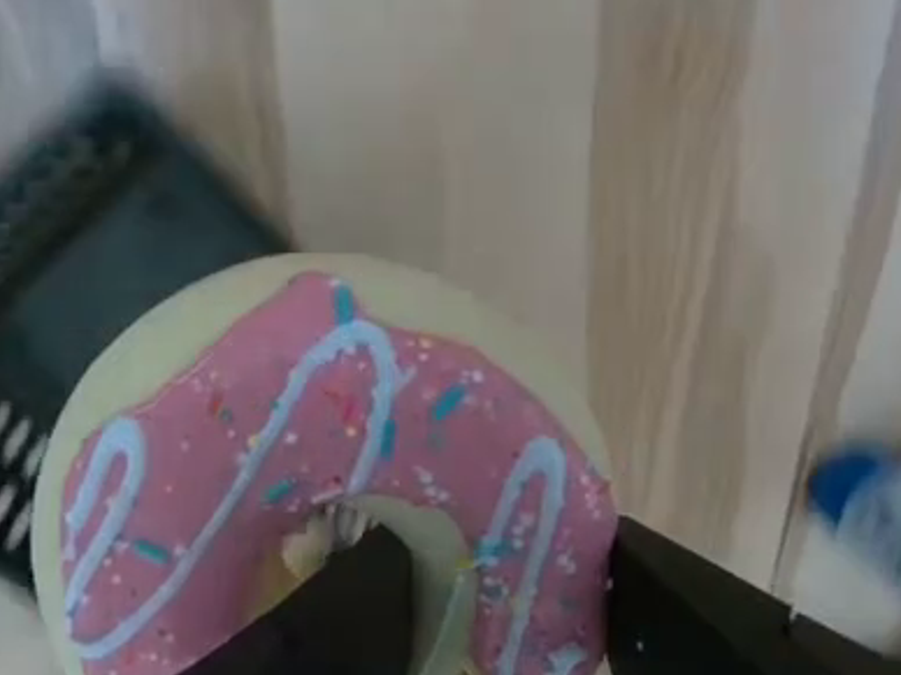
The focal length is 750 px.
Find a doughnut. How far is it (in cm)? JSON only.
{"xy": [321, 386], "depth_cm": 9.0}
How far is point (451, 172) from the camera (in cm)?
21.3
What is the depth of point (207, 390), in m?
0.09
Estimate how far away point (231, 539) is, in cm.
9.2
